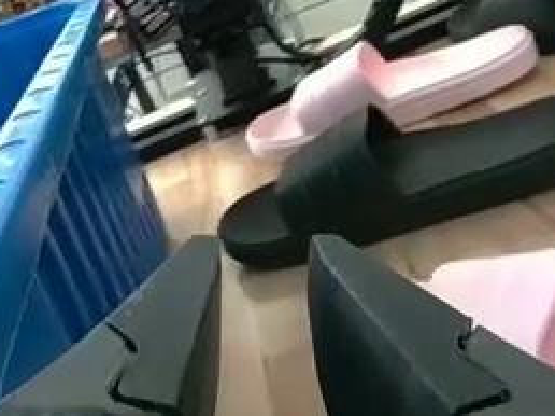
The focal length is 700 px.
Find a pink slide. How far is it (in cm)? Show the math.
Location: (420, 87)
Endpoints: (254, 119), (535, 43)
Size in pixels = sqrt((535 - 254)^2 + (119 - 43)^2) = 291 px
Real size: about 24.7 cm
Distance from the camera = focal length * real size / size in pixels = 700 * 24.7 / 291 = 59.4 cm
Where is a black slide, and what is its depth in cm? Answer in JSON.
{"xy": [373, 184], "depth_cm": 43.1}
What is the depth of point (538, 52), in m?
0.587
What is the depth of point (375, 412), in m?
0.077
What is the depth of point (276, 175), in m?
0.599
